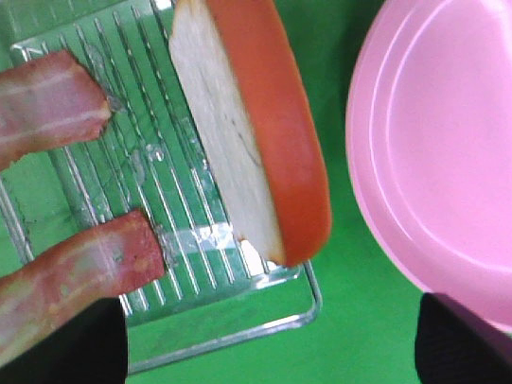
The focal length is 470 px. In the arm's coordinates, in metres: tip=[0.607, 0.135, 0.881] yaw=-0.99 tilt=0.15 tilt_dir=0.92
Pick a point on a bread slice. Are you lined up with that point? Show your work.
Bread slice: at (232, 57)
Where the gripper would land: (278, 205)
Error right in the image: about -0.014 m
Error up in the image: about 0.069 m
Image right, in the arm's axes = (cos(yaw), sin(yaw)) = (cos(-0.99), sin(-0.99)) = (0.549, -0.836)
Image up, in the arm's axes = (-sin(yaw), cos(yaw)) = (0.836, 0.549)
Move = error right * image right + error up * image up = -0.014 * (0.549, -0.836) + 0.069 * (0.836, 0.549) = (0.050, 0.050) m
Goal = tip + move = (0.607, 0.135) + (0.050, 0.050) = (0.657, 0.185) m
Distance to move = sqrt(0.050^2 + 0.050^2) = 0.071 m
Lined up (within 0.02 m)? 0.071 >= 0.02, so no
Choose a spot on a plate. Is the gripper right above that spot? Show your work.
Plate: at (462, 103)
Where the gripper would land: (278, 205)
Error right in the image: about 0.095 m
Error up in the image: about 0.059 m
Image right, in the arm's axes = (cos(yaw), sin(yaw)) = (cos(-0.99), sin(-0.99)) = (0.549, -0.836)
Image up, in the arm's axes = (-sin(yaw), cos(yaw)) = (0.836, 0.549)
Move = error right * image right + error up * image up = 0.095 * (0.549, -0.836) + 0.059 * (0.836, 0.549) = (0.101, -0.047) m
Goal = tip + move = (0.607, 0.135) + (0.101, -0.047) = (0.708, 0.088) m
Distance to move = sqrt(0.101^2 + (-0.047)^2) = 0.111 m
Lined up (within 0.02 m)? 0.111 >= 0.02, so no
